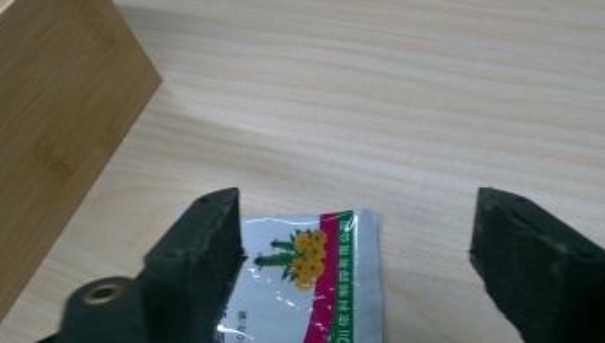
Q: Looking at this photo, what's the depth of the tea sachet at (303, 315)? Reply in plain English.
A: Around 13.5 centimeters.
Q: Distance of the point at (554, 211) from the lens? Reply in plain English.
A: The camera is 14.5 centimeters from the point at (554, 211).
Q: Need depth of the wooden table at (480, 82) from the camera. Reply in plain English.
A: Depth: 18.4 centimeters.
Q: How far is the point at (223, 333) from where the picture was taken? Reply in plain English.
A: It's roughly 13.5 centimeters from the lens.
Q: How far back from the lens is the point at (358, 220)? Reply in plain English.
A: Around 14.9 centimeters.
Q: How much farther away does the point at (149, 11) sit than the point at (92, 91)? Reply in plain English.
A: That's about 7.6 centimeters.
Q: I need the actual distance from the tea sachet at (303, 315) to the wooden table at (480, 82), not the on-screen one. Reply in plain English.
A: Best guess: 13.7 centimeters.
